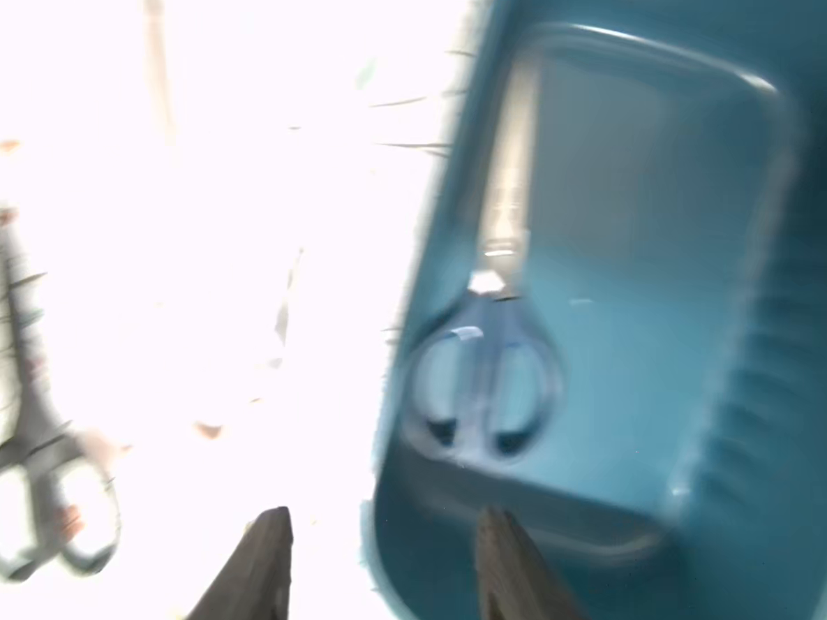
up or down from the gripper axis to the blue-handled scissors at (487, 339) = down
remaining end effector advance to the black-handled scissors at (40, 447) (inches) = 4.3
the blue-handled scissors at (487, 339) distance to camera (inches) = 8.3
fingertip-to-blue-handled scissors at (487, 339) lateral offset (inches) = right 1.7
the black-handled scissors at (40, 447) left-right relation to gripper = left
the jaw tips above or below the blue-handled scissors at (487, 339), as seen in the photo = below
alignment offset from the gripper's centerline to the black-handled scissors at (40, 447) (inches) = left 6.9 / down 3.7
